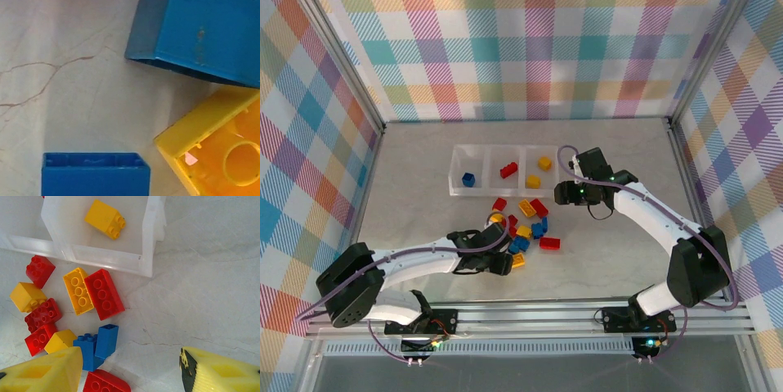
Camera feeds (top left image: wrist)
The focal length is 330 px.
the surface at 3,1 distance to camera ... 95 millimetres.
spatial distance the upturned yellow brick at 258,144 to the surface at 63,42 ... 66 millimetres.
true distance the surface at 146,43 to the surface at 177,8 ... 12 millimetres.
